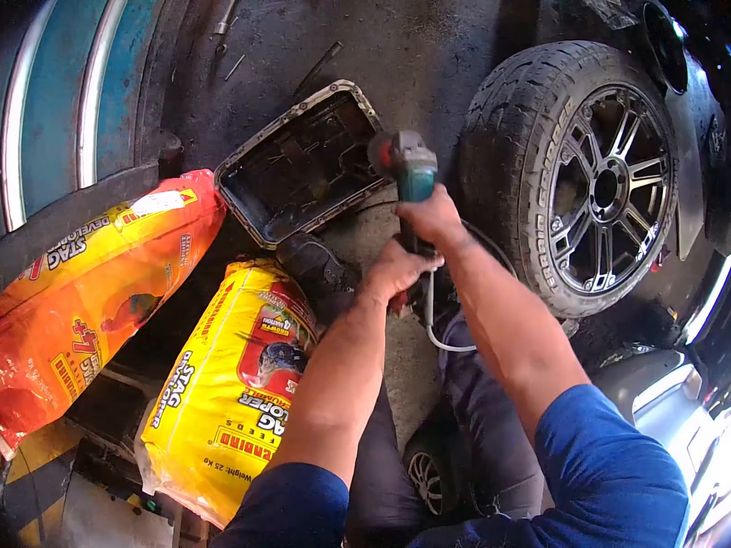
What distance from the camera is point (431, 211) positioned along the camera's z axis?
40.9cm

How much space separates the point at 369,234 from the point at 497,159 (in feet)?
1.28

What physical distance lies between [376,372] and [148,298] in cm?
44.6

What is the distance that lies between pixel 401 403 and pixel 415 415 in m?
0.15

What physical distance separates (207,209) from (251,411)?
443 millimetres

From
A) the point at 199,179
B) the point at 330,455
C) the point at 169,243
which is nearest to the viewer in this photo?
the point at 330,455

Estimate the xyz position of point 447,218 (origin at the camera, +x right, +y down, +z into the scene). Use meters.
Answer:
(0.120, -0.081, 0.395)

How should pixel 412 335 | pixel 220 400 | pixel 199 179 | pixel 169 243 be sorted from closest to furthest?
pixel 220 400 < pixel 169 243 < pixel 199 179 < pixel 412 335

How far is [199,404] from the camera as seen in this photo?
35.9cm

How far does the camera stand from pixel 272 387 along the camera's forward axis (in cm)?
45.9

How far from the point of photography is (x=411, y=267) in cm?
42.9

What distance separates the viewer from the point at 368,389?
0.33 meters

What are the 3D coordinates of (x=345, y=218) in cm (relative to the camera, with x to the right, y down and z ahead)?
(-5.3, -14.3, 71.8)

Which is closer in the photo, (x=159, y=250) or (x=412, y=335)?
(x=159, y=250)

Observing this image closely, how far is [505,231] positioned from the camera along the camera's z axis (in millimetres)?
480

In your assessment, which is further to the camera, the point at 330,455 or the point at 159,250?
the point at 159,250

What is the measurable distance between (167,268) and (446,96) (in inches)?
28.95

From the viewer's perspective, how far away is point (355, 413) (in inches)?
11.86

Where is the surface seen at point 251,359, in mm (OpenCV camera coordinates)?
(-214, 158, 480)

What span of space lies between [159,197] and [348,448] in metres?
0.56

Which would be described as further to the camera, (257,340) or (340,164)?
(340,164)

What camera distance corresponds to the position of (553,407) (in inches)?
7.78

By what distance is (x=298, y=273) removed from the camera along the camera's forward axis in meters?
0.63
